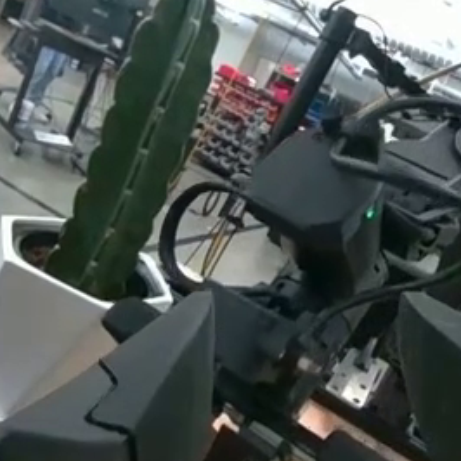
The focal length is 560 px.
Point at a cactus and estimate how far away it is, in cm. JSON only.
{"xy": [162, 84], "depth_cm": 38.1}
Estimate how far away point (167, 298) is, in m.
0.43
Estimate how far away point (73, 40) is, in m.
3.30
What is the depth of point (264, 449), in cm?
27.8
